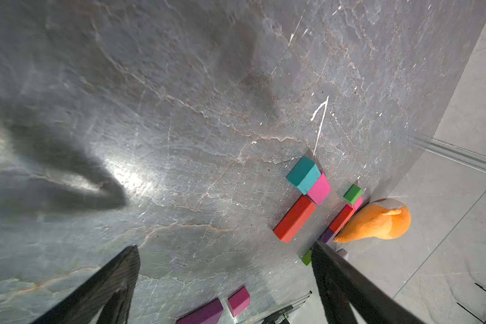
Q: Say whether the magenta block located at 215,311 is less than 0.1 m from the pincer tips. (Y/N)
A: N
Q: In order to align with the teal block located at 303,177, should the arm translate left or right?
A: Hmm, right.
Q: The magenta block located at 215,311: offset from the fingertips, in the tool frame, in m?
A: Move the gripper 0.014 m to the left, 0.176 m down and 0.057 m forward.
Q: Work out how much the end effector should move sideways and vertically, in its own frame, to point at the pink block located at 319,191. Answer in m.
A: To center the pink block located at 319,191 on the tool axis, the gripper moves 0.113 m to the right and 0.048 m down.
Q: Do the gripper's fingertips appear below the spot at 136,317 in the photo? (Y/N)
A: N.
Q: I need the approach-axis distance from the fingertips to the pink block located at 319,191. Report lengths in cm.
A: About 11.5 cm, forward only.
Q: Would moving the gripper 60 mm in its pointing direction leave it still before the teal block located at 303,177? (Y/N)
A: Y
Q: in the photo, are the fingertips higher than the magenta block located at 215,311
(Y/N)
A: Y.
